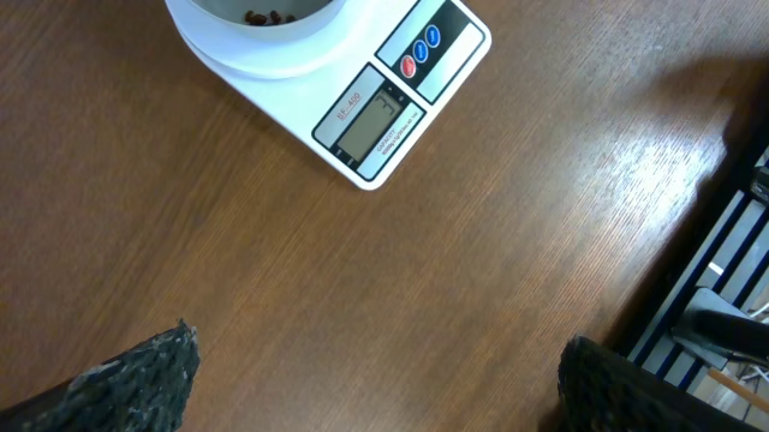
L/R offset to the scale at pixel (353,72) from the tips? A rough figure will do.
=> Left by 2 centimetres
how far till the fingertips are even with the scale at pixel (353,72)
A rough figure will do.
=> 22 centimetres
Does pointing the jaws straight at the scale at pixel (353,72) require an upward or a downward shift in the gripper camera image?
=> Up
